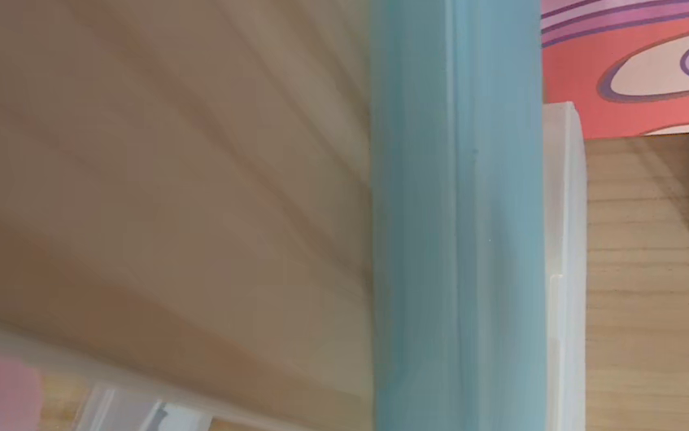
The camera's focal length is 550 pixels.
the spot at pixel (601, 69) distance from viewpoint: 0.427 m.
depth of the spot at pixel (641, 276): 0.272 m.
depth to the spot at pixel (615, 370): 0.259 m.
the spot at pixel (648, 324) camera range: 0.260 m.
distance the spot at pixel (615, 370) to the spot at pixel (2, 414): 0.270 m.
the spot at pixel (565, 15) z distance from camera: 0.392 m.
distance camera to the spot at pixel (2, 414): 0.251 m.
range to the spot at pixel (645, 331): 0.260 m.
